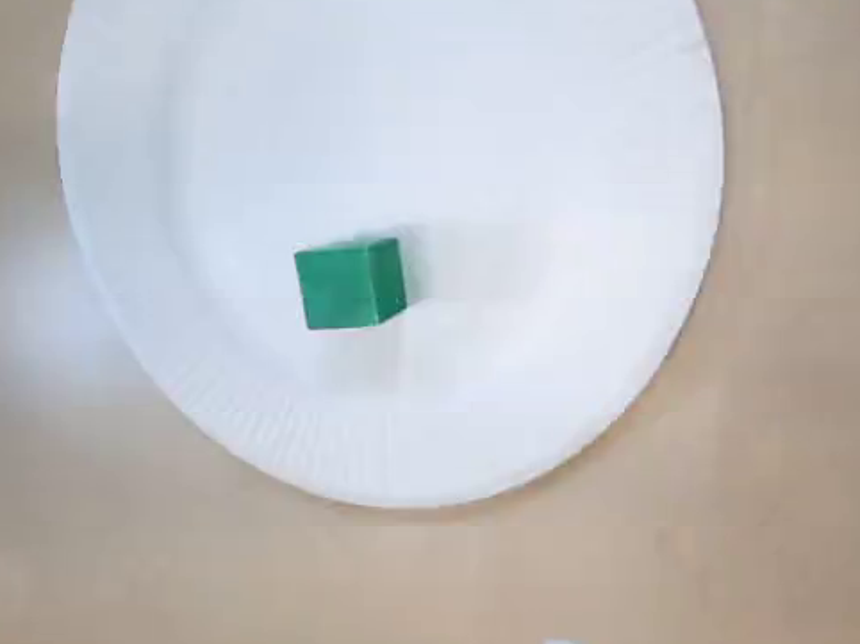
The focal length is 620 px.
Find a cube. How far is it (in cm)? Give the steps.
Position in the image: (350, 286)
Edge pixels: (301, 293), (403, 277)
Size in pixels = sqrt((403 - 301)^2 + (293 - 277)^2) = 103 px
Physical size: about 3.0 cm
Depth = focal length * physical size / size in pixels = 620 * 3.0 / 103 = 18.1 cm
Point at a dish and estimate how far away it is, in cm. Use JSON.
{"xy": [546, 141], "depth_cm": 16.3}
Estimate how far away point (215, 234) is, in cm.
19.7
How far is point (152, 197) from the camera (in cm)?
19.8
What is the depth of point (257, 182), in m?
0.19
